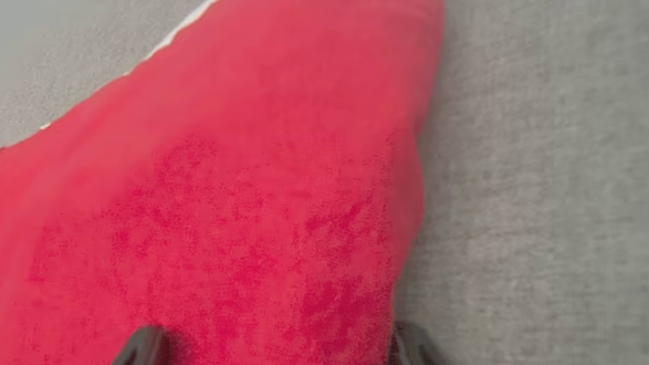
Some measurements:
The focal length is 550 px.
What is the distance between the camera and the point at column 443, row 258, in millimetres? Roughly 107mm.
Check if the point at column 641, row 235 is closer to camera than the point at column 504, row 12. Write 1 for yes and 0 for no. 1
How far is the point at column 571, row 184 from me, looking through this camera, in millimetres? Looks like 100mm.
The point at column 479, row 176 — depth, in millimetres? Looks like 112mm.
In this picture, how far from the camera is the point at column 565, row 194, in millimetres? About 100mm from the camera.
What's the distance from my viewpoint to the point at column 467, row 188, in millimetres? I'd estimate 112mm.
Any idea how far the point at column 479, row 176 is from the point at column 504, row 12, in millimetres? Looks like 41mm.
